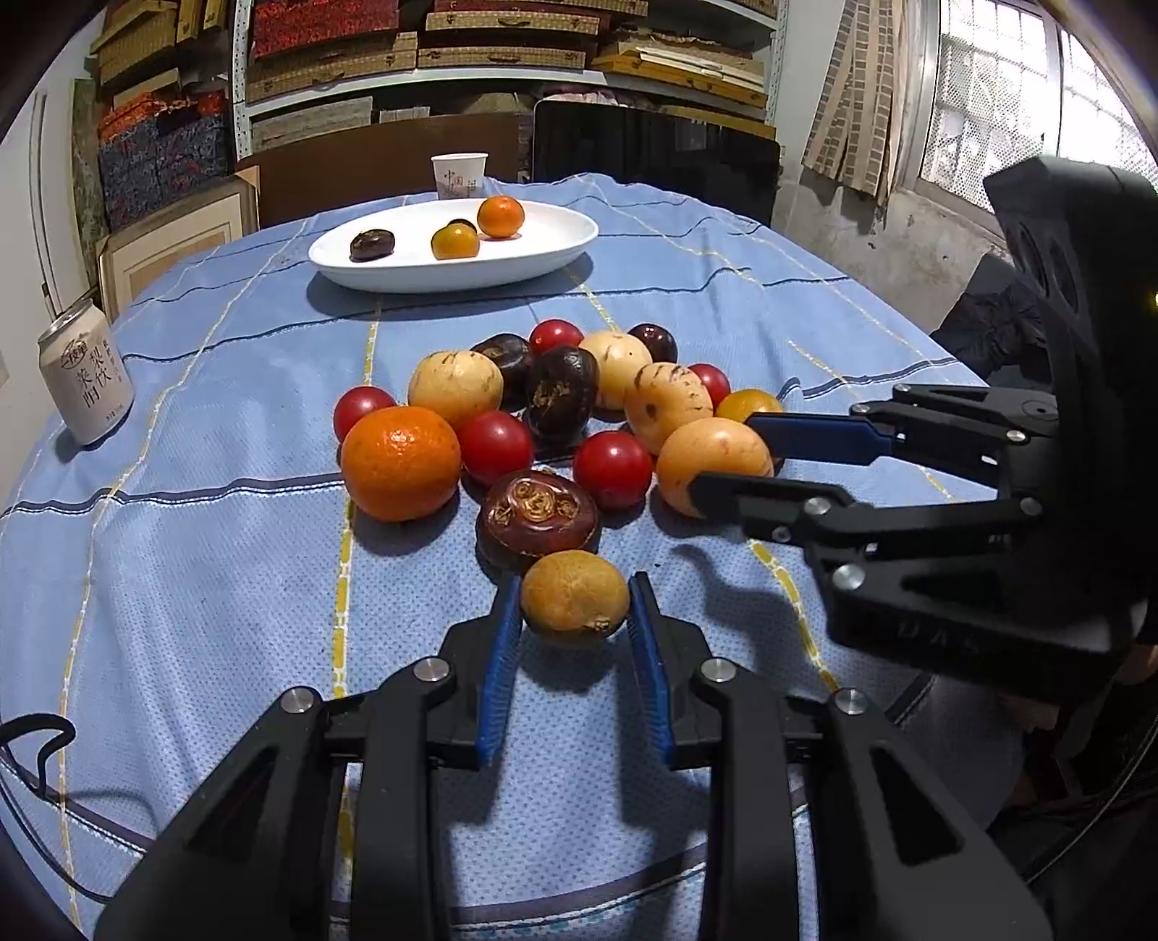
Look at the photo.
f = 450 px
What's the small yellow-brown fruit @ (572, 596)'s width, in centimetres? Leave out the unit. 2.8
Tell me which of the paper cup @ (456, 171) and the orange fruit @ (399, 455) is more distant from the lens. paper cup
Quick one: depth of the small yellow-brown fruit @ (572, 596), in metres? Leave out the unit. 0.106
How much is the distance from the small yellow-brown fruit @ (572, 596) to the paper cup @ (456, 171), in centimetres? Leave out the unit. 54.4
